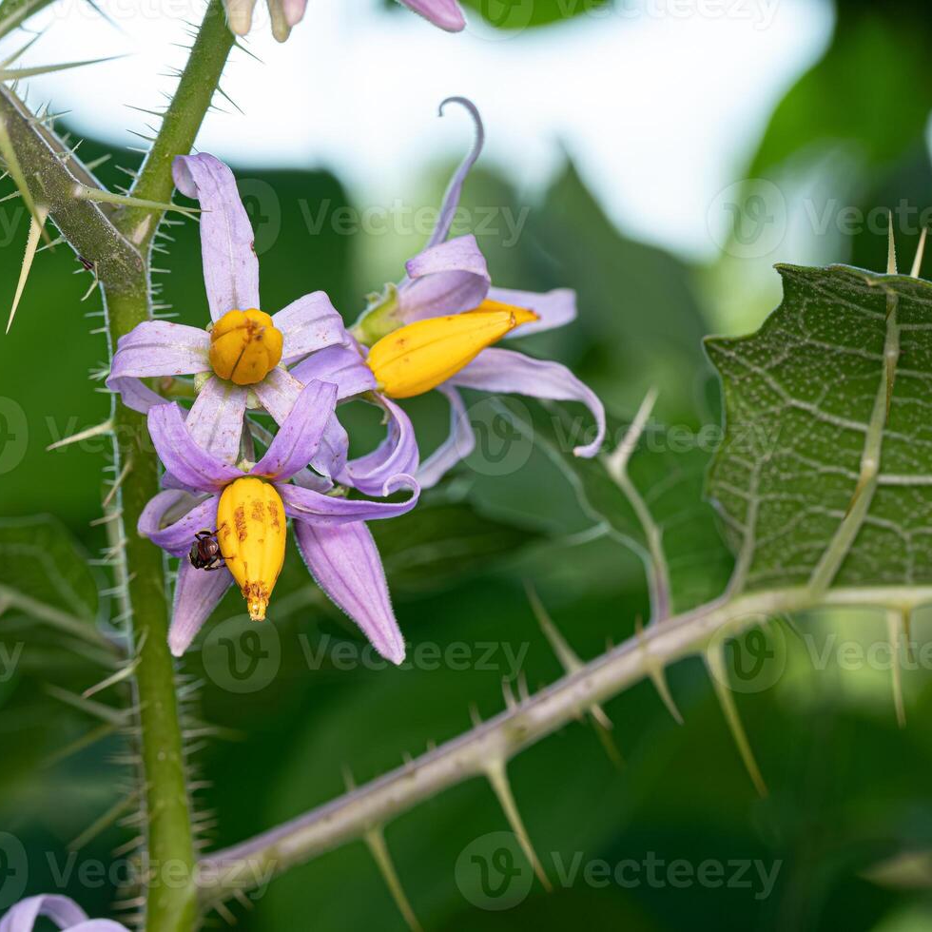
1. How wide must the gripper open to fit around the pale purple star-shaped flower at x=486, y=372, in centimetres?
2.3 centimetres
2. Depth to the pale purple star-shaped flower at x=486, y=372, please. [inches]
4.1 inches
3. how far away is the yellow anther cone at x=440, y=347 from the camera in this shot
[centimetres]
9.7 centimetres
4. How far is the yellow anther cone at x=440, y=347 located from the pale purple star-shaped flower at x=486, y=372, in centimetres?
0.9 centimetres
